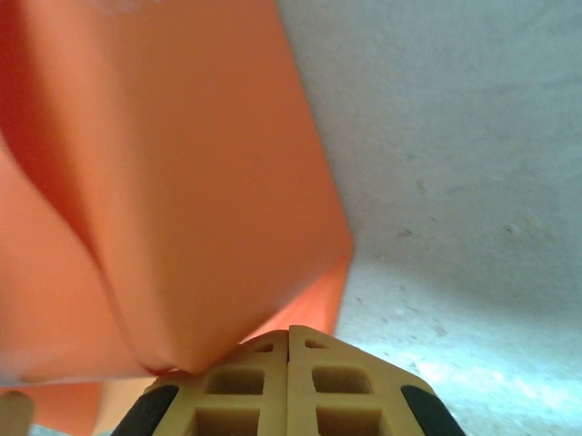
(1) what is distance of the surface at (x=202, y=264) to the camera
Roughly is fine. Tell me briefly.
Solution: Roughly 65 mm from the viewpoint.
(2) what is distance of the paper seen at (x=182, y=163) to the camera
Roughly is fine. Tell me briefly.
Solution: Roughly 64 mm from the viewpoint.
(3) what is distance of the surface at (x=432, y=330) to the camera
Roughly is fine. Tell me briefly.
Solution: Roughly 108 mm from the viewpoint.
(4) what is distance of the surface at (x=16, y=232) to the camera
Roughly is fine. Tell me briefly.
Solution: Roughly 63 mm from the viewpoint.
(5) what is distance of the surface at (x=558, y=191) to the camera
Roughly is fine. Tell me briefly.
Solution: Roughly 87 mm from the viewpoint.
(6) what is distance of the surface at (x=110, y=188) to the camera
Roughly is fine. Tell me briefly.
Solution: Roughly 56 mm from the viewpoint.
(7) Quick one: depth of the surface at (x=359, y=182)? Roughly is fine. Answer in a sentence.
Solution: It's about 111 mm away.
